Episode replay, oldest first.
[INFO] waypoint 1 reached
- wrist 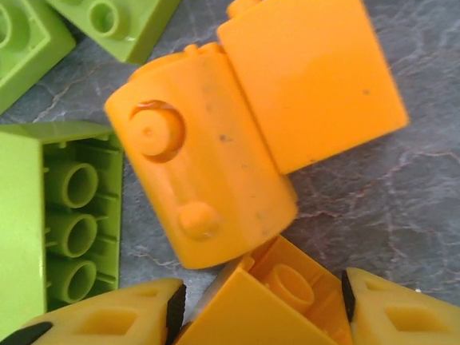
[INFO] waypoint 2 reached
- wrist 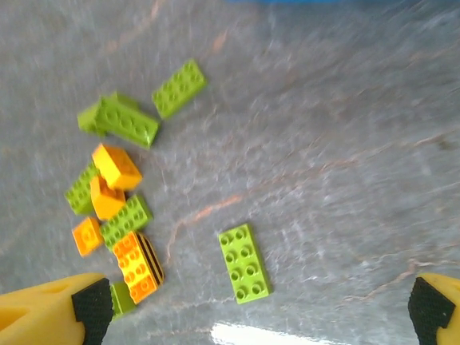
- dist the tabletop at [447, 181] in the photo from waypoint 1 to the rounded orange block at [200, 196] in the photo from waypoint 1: 6.5 cm.
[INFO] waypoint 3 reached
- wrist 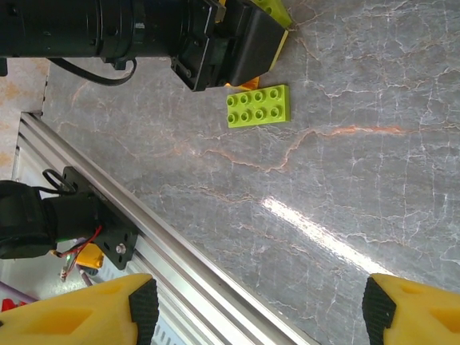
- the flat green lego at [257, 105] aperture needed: 3.1 cm.
